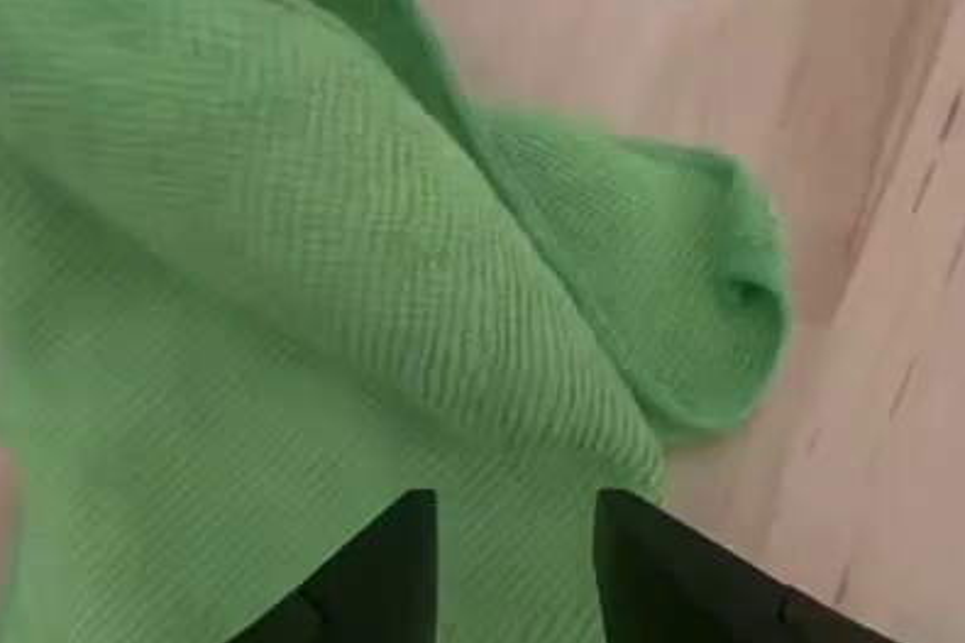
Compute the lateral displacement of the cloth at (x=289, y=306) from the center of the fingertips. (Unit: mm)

left by 40 millimetres

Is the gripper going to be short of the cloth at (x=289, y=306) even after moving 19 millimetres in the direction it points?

yes

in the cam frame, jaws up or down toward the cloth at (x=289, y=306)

up

